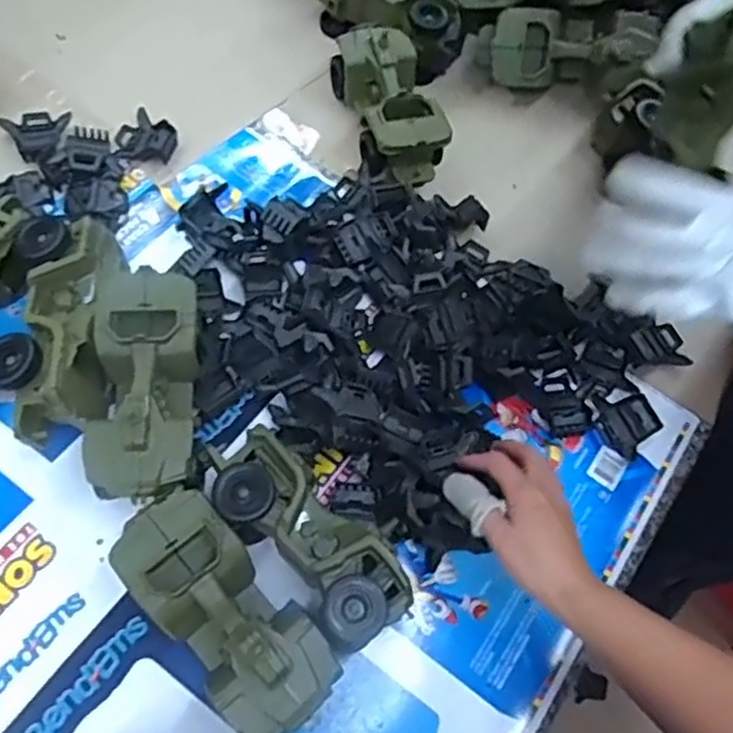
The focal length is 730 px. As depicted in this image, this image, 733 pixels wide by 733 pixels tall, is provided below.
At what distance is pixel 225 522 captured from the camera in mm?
516

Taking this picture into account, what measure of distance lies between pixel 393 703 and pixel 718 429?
14.62 inches

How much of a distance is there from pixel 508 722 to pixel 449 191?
493 mm

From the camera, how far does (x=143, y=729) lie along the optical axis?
1.664ft

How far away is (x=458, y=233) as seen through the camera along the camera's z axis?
72.6 cm

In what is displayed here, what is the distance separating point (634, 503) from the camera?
2.068 ft

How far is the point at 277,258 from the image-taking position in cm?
67.8

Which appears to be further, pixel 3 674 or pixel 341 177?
pixel 341 177

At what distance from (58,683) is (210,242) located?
1.200 ft

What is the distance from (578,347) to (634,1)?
0.376 m

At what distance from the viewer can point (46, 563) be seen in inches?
21.72

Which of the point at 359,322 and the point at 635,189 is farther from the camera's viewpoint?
the point at 359,322

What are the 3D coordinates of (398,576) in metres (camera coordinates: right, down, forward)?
(0.023, 0.148, 0.510)

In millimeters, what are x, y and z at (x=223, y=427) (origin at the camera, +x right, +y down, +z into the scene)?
(-122, 52, 619)

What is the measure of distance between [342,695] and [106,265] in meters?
0.382

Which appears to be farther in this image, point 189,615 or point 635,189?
point 189,615

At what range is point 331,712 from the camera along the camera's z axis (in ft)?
1.737

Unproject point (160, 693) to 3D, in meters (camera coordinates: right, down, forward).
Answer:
(-0.148, 0.235, 0.520)

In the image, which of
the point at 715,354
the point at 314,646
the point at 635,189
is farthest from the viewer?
the point at 715,354

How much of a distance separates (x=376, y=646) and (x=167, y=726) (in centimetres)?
15.9

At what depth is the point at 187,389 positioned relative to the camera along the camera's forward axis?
591 mm

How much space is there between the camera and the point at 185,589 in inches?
19.55

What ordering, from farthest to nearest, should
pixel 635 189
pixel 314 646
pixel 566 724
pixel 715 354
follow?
pixel 566 724, pixel 715 354, pixel 314 646, pixel 635 189
